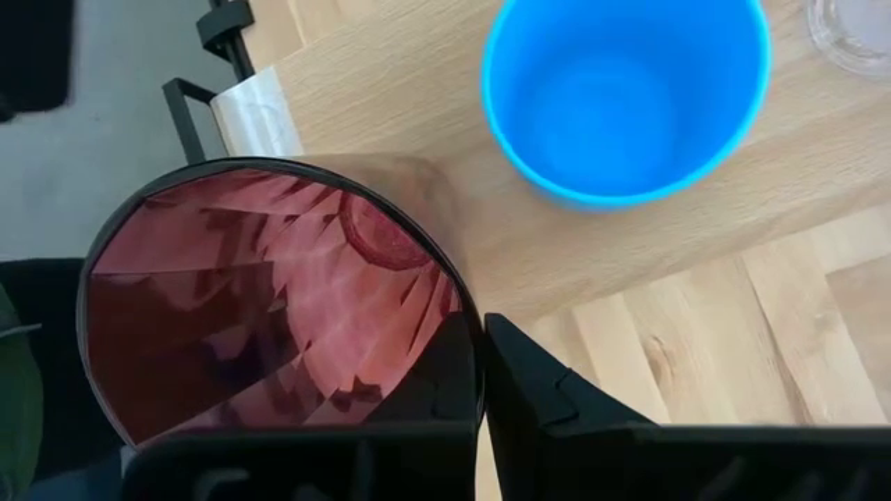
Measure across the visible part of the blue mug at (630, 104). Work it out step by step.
Real span ~ 8.1 cm
Endpoints: (482, 104), (760, 104)
Span in the image = 760 - 482 = 278 px
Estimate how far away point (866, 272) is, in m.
0.33
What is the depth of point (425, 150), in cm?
24.5
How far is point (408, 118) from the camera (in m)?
0.25
